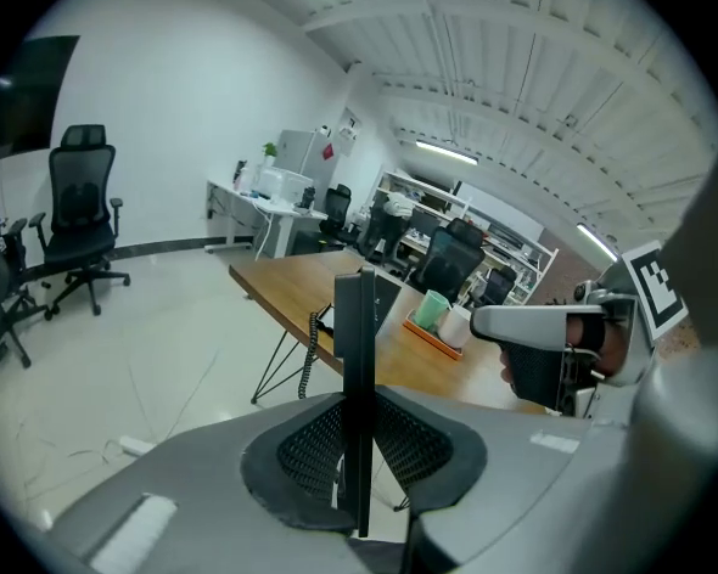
How far apart, point to point, are the handset at pixel (x=326, y=321) and the surface at (x=456, y=376) (mm)?
=> 316 mm
Along the viewing direction, how far away is the surface at (x=495, y=315) (mm)?
=> 121 mm
How far is the handset at pixel (x=326, y=321) from me, looking through this camera (mm)?
=> 325 mm
Say whether the surface at (x=252, y=386) sits closer to the lens than the surface at (x=456, y=376) does.
=> no
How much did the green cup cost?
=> The photo doesn't show what the green cup cost, so I can't tell.
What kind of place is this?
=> An office or workroom
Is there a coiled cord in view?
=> Yes, a black coiled cord hangs by the edge of the table.
